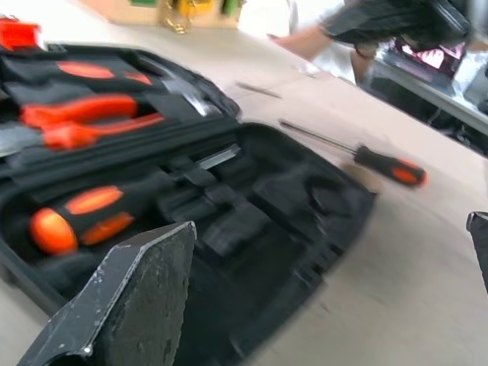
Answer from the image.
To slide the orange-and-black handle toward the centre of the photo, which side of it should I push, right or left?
Left
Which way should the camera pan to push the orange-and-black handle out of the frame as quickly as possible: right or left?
Right
